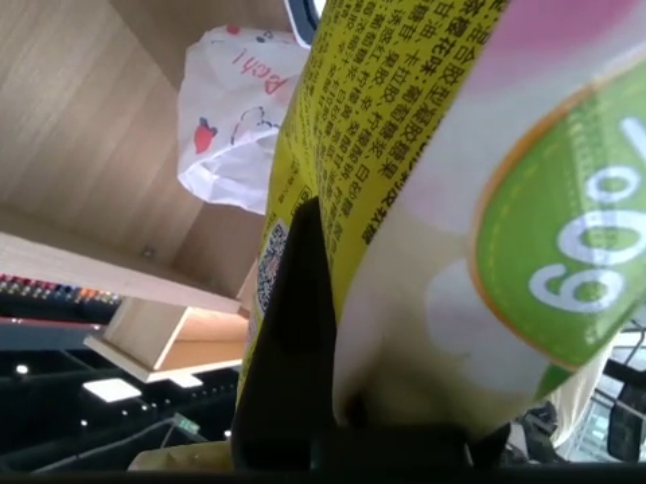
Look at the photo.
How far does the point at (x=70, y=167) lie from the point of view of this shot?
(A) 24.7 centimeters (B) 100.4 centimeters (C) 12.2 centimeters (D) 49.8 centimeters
D
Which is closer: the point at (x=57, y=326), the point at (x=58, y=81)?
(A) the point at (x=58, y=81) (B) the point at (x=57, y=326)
A
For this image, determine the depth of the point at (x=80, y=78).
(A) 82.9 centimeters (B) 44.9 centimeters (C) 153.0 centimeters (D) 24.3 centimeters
B
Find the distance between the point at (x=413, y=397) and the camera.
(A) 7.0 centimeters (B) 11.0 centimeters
A
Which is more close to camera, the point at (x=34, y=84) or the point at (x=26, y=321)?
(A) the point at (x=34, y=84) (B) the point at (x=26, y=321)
A
